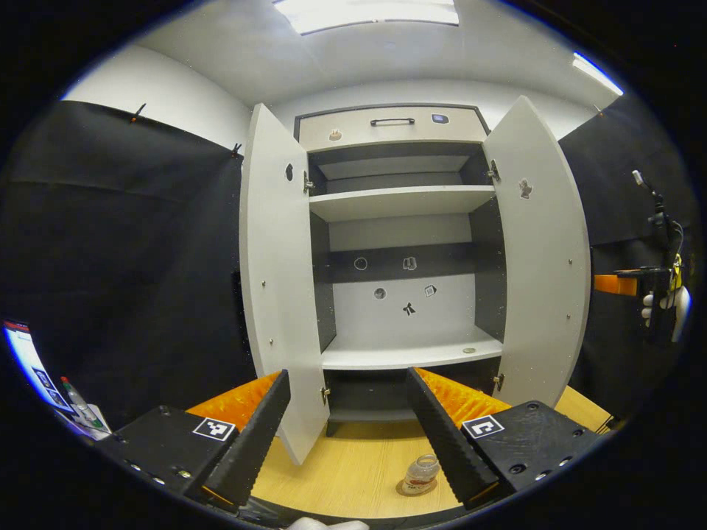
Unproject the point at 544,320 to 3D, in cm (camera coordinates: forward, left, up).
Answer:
(31.5, -34.7, -11.2)

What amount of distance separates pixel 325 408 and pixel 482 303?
56.8cm

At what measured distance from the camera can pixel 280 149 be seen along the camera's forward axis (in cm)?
38.0

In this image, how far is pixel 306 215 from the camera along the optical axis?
50.9cm

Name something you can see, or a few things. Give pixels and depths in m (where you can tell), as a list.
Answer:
- bench (348,471)
- open cabinet (402,221): 0.750 m
- bottle (423,472)

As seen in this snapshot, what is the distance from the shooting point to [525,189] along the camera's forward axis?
0.351m

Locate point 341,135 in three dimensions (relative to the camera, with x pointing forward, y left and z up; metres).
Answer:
(0.512, 0.030, 0.368)

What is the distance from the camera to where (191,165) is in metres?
0.773

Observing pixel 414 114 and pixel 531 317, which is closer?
pixel 531 317

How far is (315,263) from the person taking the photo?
1.954 feet

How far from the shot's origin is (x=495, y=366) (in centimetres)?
50.0

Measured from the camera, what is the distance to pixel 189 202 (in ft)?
2.608

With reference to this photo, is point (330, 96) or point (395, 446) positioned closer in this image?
point (395, 446)

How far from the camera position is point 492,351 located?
18.63 inches

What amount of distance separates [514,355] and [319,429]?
0.491 m

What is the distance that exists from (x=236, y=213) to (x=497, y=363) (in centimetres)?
125.9

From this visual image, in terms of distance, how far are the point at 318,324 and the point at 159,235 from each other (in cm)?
72.1
